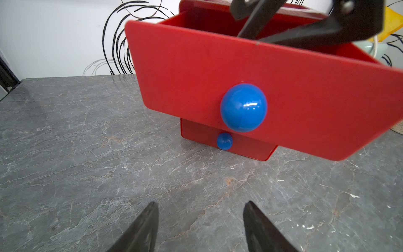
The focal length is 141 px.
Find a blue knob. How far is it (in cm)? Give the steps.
Position in the image: (244, 107)
Opposite edges: (243, 83), (243, 132)
Span in pixels = 132 − 83 = 49 px
Physical span ≈ 3.1 cm
Depth = focal length × physical span / span in pixels = 141 × 3.1 / 49 = 8.9 cm
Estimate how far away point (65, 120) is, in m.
0.324
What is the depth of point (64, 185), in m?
0.229
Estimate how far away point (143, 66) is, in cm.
11.3
